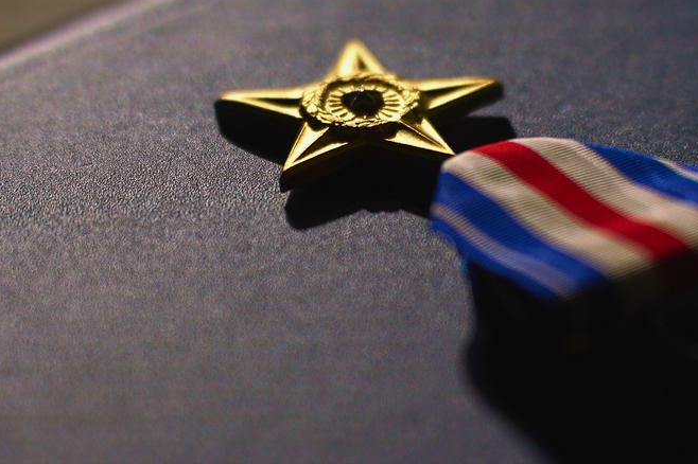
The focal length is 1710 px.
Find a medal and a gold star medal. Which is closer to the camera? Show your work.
Medal: at (537, 189), depth ~ 20.6 cm
Gold star medal: at (364, 110), depth ~ 23.0 cm
Compare the depths: 20.6 < 23.0
Closer: medal
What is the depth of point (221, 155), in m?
0.233
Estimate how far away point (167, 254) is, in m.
0.214
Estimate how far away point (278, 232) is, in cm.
21.8
